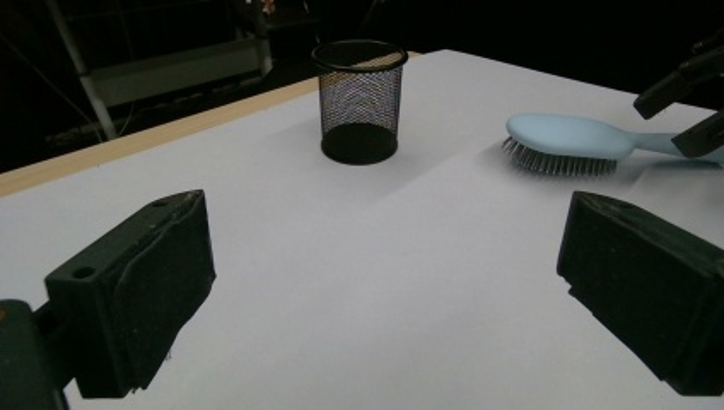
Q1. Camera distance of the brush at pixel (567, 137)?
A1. 13.6 inches from the camera.

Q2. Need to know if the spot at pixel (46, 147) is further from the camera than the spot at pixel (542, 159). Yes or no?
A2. yes

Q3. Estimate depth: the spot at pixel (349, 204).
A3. 12.9 inches from the camera.

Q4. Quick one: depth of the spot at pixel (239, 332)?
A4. It's about 8.9 inches away.

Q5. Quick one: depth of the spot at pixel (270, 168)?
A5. About 14.7 inches.

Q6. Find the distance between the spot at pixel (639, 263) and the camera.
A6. 2.9 inches.

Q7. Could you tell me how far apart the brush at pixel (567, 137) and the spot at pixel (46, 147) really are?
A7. About 66.9 inches, straight-line.

